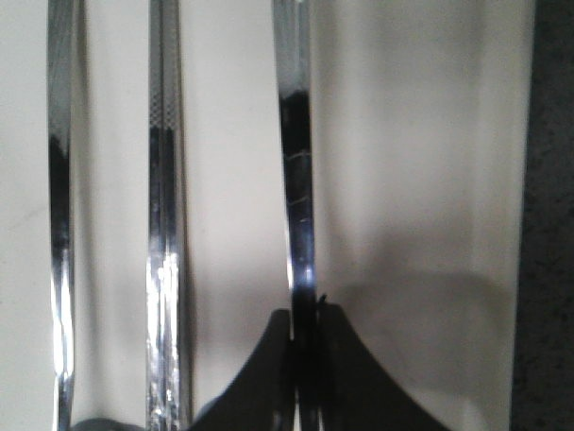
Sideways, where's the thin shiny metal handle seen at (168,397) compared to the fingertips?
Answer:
left by 4.3 cm
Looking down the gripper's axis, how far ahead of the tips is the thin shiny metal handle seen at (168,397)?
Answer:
about 1.6 cm
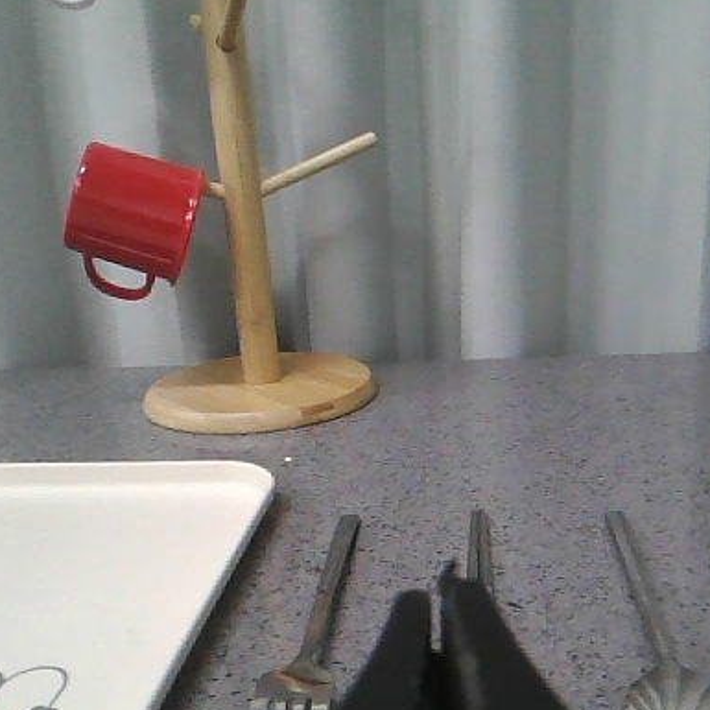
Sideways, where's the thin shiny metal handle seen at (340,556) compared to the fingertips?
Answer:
left by 4.1 cm
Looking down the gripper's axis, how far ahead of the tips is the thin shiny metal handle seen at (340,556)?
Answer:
about 23.8 cm
